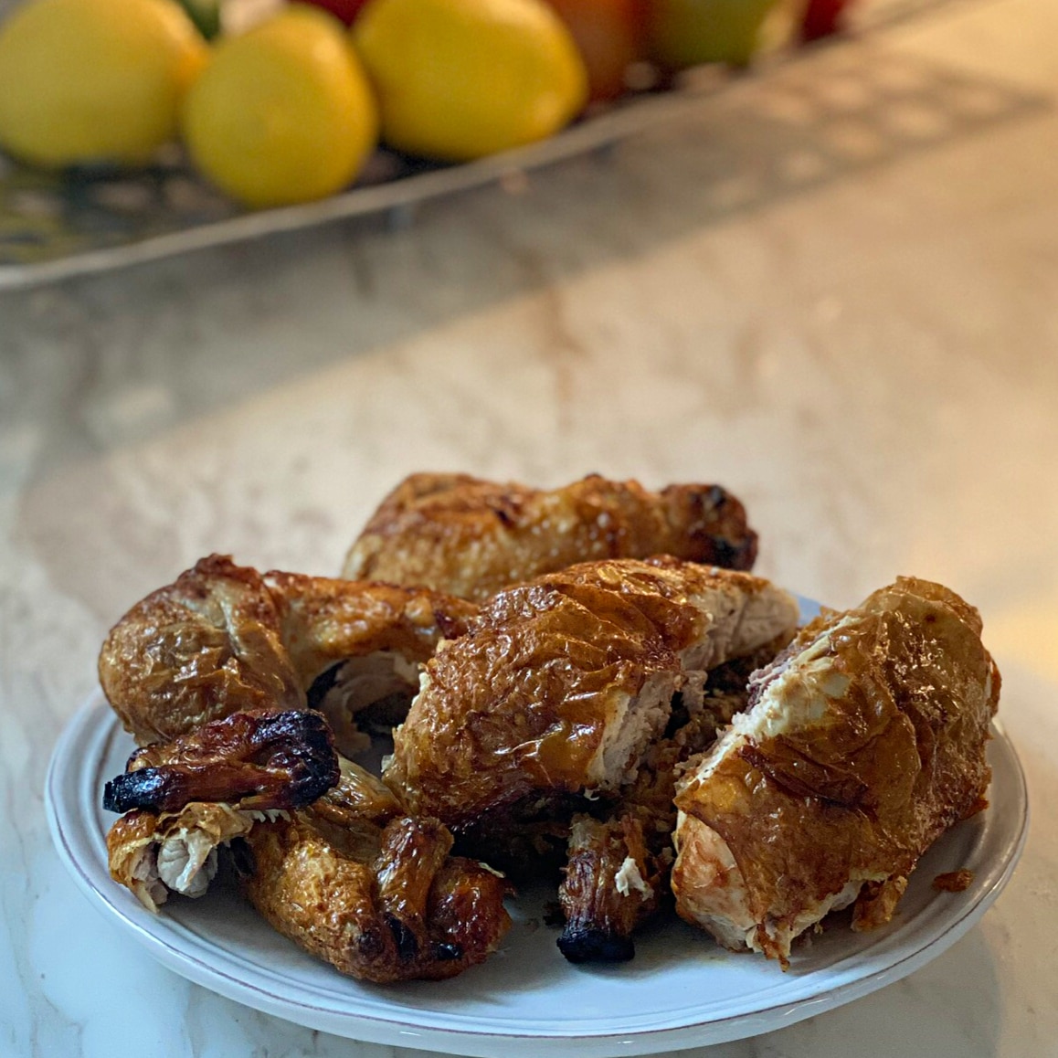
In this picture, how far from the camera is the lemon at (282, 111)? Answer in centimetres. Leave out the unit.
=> 76.9
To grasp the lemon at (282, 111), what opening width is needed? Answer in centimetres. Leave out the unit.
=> 6.6
